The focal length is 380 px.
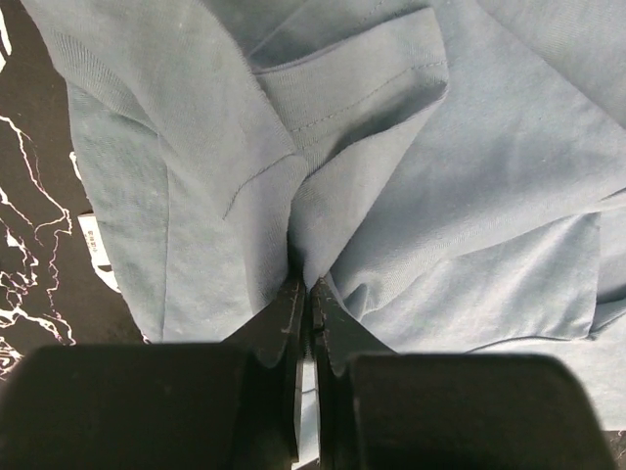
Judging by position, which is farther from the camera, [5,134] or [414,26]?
[5,134]

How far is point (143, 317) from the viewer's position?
193 mm

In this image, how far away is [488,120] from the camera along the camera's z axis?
0.144 meters

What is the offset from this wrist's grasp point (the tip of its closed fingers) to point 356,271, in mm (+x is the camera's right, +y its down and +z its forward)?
(19, -6, 4)

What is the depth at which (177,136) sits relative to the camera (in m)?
0.143

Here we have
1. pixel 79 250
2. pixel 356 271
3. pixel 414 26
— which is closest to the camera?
pixel 414 26

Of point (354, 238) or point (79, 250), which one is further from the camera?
point (79, 250)

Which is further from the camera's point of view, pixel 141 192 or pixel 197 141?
pixel 141 192

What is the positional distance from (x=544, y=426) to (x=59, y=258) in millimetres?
215

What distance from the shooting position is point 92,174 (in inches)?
6.35

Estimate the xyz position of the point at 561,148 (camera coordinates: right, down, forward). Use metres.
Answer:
(0.094, -0.034, 0.144)

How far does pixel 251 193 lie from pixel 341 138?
3.9 centimetres

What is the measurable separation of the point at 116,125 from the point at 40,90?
0.035m

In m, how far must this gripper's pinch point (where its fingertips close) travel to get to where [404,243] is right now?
0.042

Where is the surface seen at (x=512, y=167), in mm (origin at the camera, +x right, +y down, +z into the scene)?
(76, -27, 146)

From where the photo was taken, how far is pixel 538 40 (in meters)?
0.136

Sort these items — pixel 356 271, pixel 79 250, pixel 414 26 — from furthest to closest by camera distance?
pixel 79 250, pixel 356 271, pixel 414 26

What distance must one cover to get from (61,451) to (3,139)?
185 mm

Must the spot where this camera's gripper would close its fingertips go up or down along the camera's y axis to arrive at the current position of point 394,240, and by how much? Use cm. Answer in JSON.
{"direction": "up", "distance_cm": 1.9}

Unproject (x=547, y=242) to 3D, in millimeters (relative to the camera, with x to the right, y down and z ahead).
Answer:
(107, 2, 174)

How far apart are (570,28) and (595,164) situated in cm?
5.0

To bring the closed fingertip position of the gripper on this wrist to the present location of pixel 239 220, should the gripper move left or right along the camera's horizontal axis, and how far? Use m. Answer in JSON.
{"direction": "left", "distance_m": 0.027}

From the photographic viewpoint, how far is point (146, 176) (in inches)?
6.43

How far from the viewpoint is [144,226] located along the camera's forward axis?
17.4 centimetres

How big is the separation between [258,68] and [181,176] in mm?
55

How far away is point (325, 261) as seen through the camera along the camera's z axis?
0.138 m

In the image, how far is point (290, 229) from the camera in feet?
0.447
